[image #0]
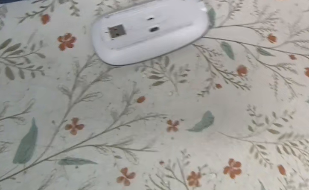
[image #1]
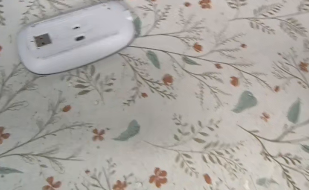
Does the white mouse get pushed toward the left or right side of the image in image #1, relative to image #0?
left

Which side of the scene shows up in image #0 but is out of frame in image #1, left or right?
left

